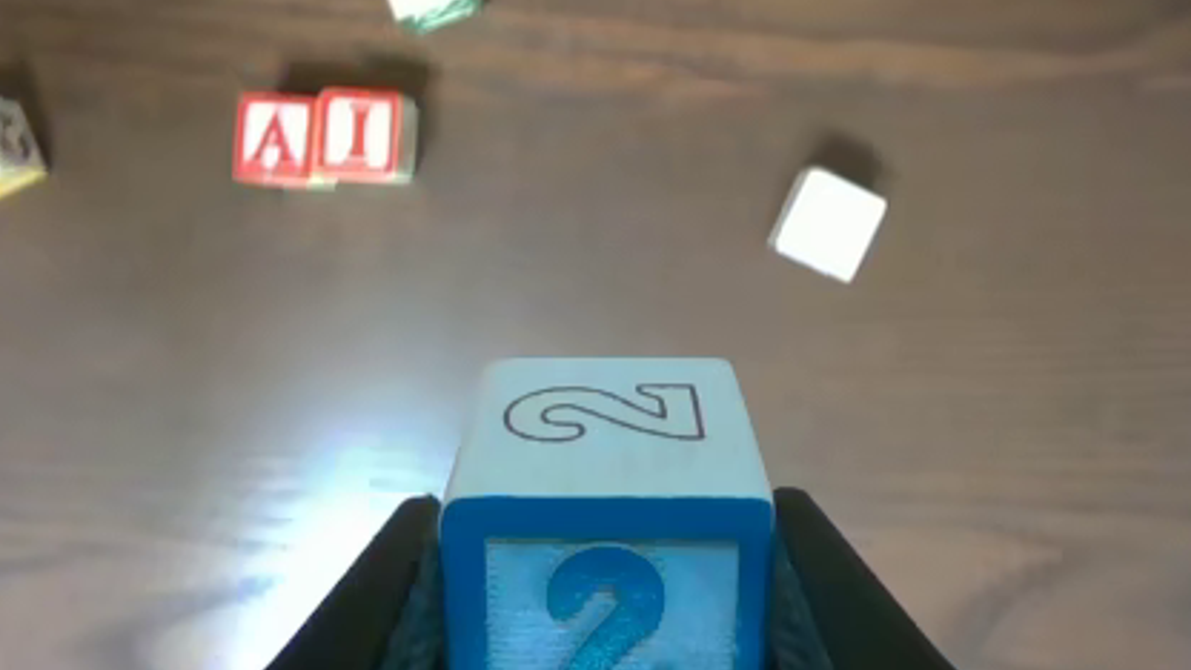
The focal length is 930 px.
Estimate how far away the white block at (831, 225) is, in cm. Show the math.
Actual span: about 3.2 cm
Opposite edges: (784, 204), (868, 242)
Apparent span = sqrt((868 - 784)^2 + (242 - 204)^2) = 92 px
Distance = focal length * actual span / apparent span = 930 * 3.2 / 92 = 32.3 cm
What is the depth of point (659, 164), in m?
0.362
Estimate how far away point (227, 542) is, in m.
0.367
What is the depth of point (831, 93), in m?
0.360
